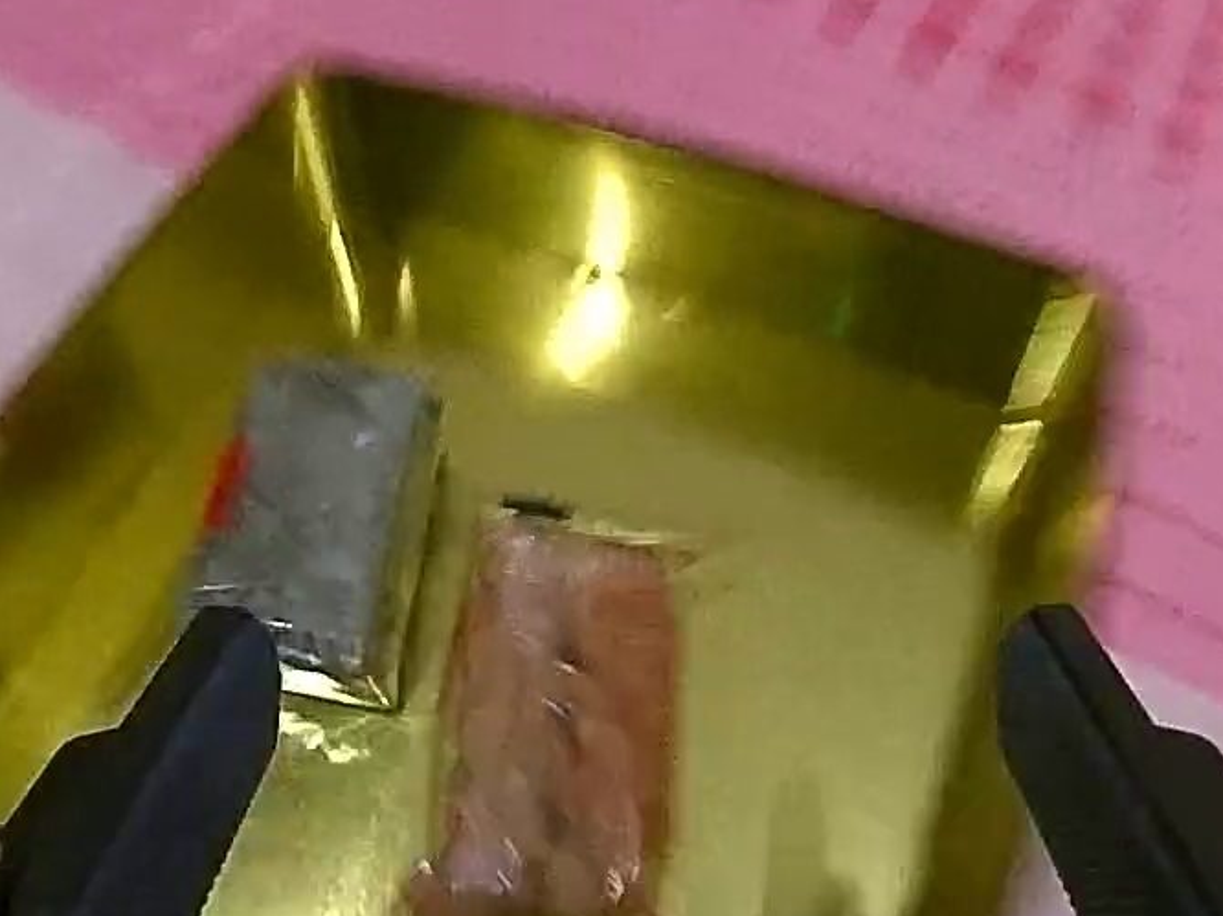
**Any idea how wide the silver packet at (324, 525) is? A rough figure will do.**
approximately 4 centimeters

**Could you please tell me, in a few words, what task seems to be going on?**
Packing or unpacking a box

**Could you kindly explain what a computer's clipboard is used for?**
It temporarily stores copied or cut content so that it can be pasted elsewhere.

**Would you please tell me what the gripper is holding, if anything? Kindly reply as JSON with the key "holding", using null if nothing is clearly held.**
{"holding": null}

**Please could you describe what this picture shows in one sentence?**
Two dark gripper fingers are spread apart over a shiny gold-coloured open container with a silver-grey wrapped block and a reddish-brown item in clear wrapping inside, on a pink and white surface.

